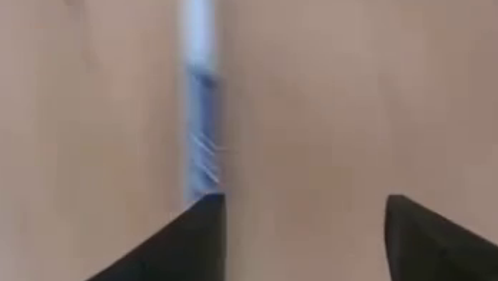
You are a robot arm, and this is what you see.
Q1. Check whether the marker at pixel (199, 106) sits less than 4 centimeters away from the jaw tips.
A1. no

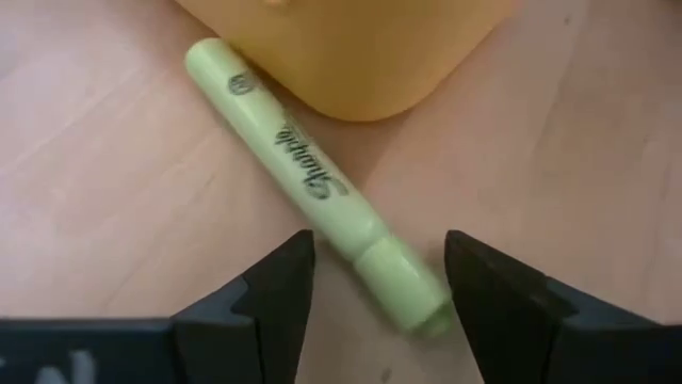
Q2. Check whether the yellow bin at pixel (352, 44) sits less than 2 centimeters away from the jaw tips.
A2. no

